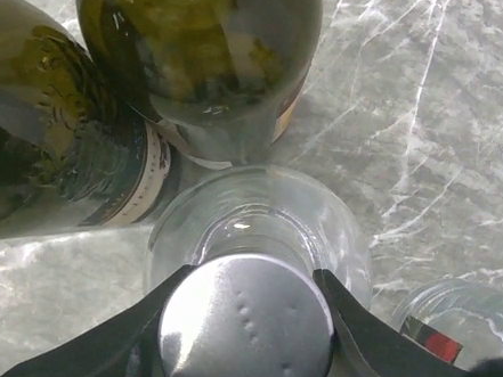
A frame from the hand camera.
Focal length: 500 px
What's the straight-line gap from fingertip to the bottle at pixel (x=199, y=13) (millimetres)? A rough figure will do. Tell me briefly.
Looks like 74 millimeters.
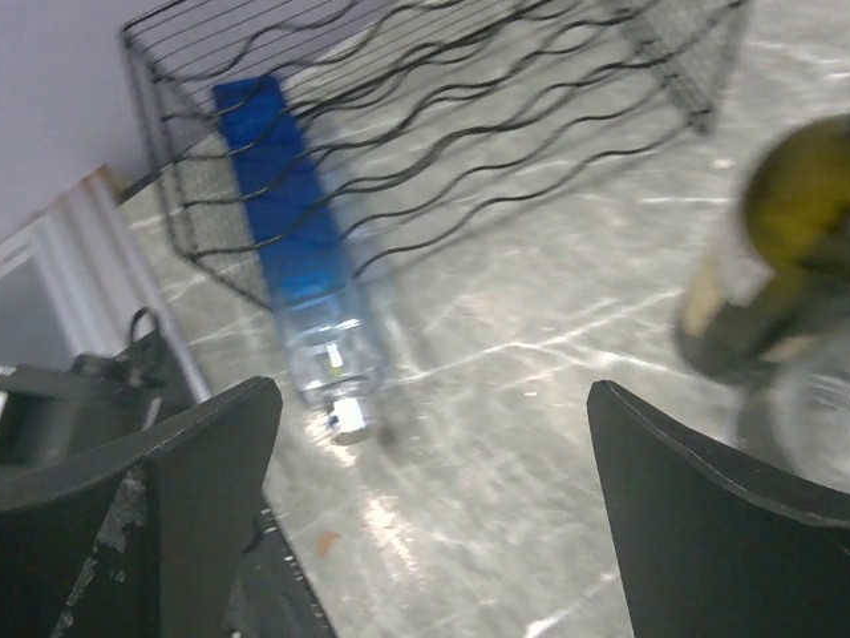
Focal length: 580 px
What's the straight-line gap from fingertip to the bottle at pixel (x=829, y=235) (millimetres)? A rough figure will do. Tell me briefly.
Looks like 169 millimeters.
